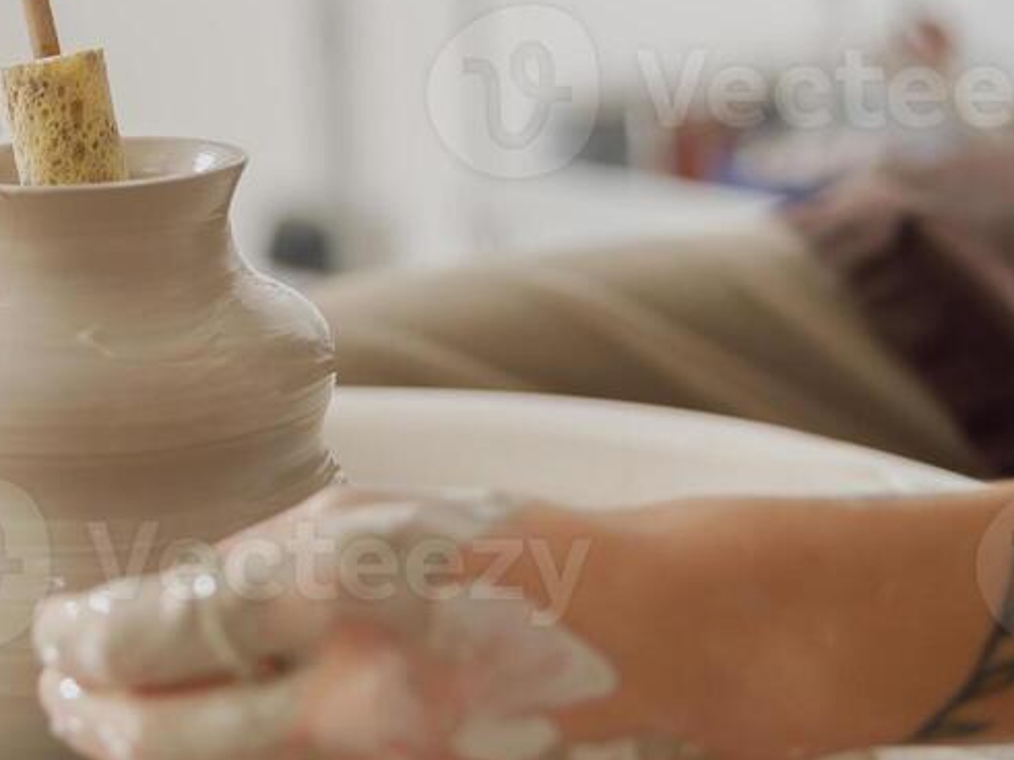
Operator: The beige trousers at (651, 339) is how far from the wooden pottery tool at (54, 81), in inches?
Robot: ~11.6 inches
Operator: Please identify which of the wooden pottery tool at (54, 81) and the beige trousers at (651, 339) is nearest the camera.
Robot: the wooden pottery tool
